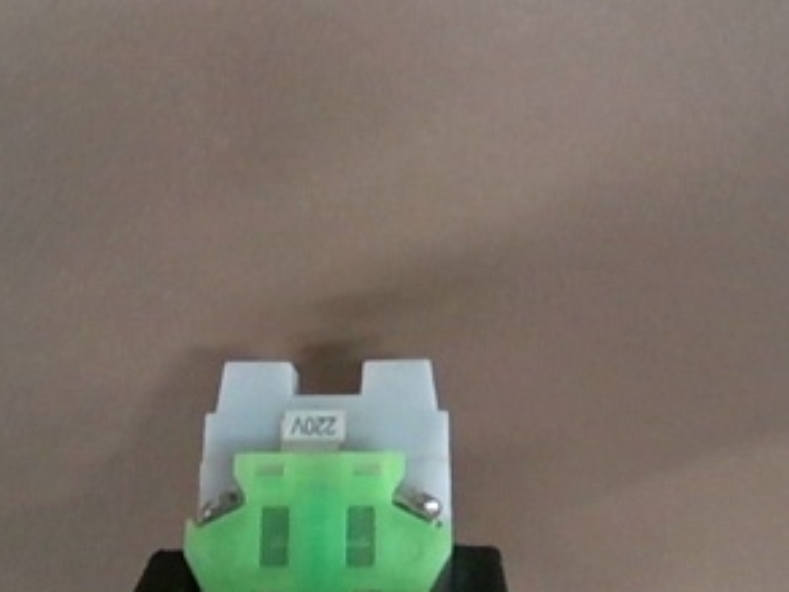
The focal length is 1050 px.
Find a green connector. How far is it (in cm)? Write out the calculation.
Pixel: (320, 531)
Opposite edges: (187, 527), (444, 527)
Size in the image = 444 - 187 = 257 px
Actual size ≈ 3.6 cm
Depth = focal length * actual size / size in the image = 1050 * 3.6 / 257 = 14.7 cm
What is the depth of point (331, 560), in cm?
14.3
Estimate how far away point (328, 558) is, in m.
0.144
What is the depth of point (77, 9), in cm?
16.0
